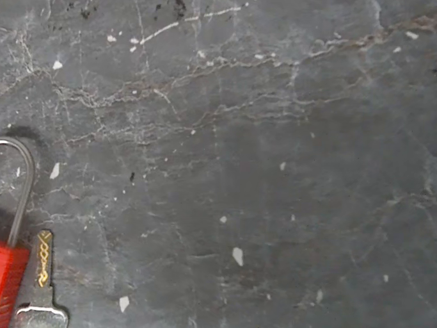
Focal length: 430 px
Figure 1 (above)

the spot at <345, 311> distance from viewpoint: 0.179 meters.
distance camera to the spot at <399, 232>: 0.185 meters.
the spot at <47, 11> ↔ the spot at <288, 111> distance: 0.115 meters.
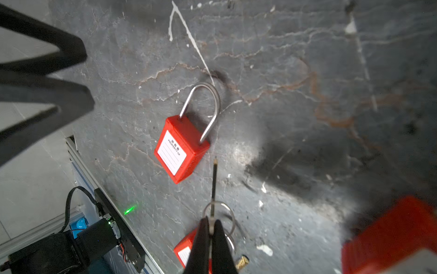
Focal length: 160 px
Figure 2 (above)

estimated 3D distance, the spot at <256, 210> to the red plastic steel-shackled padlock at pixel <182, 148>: 0.074 meters.
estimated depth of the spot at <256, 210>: 0.123 meters.
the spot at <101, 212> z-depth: 0.347 meters.
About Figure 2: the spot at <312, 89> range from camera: 0.085 meters.
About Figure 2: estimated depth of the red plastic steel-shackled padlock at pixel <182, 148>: 0.126 meters.
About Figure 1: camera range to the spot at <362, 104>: 0.192 meters.
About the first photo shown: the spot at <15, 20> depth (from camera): 0.191 meters.
